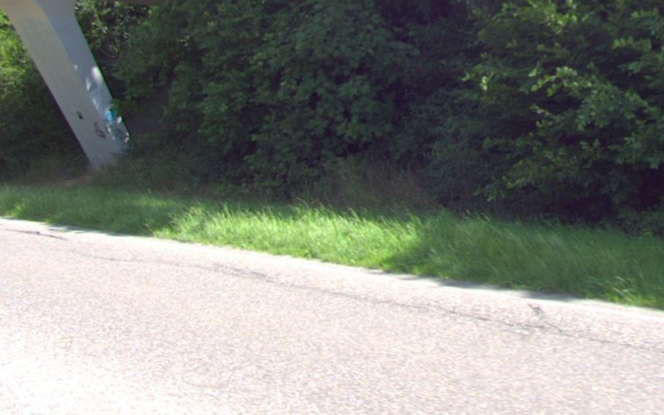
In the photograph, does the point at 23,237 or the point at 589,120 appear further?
the point at 23,237

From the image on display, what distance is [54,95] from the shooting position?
2156 centimetres

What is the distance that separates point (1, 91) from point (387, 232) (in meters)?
17.3

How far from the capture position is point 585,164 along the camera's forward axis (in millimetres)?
10340

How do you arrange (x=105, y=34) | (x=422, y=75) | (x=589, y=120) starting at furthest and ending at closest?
(x=105, y=34) → (x=422, y=75) → (x=589, y=120)

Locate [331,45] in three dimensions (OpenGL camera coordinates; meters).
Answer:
(-0.01, 2.77, -13.96)

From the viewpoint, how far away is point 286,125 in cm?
1587

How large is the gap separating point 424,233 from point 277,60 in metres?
6.60

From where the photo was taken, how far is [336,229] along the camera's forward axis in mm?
9509

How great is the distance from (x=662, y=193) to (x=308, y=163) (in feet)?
23.0

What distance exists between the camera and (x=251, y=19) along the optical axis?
52.0ft

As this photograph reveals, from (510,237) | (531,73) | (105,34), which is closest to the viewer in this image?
(510,237)

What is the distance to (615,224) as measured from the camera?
10.3 meters

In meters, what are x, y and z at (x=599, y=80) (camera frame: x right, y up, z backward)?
(3.56, 1.63, -10.22)

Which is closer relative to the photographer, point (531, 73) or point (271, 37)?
point (531, 73)

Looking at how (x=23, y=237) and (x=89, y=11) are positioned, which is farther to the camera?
(x=89, y=11)

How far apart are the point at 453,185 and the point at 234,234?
3.99 meters

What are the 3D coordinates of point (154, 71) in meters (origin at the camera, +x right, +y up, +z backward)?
(-4.51, 3.41, -20.73)

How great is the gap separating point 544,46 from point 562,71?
0.54m

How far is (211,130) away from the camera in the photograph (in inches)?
646

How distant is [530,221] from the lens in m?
10.7

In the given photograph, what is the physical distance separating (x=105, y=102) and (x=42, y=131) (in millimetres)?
3632

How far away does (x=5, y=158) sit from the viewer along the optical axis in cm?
2431
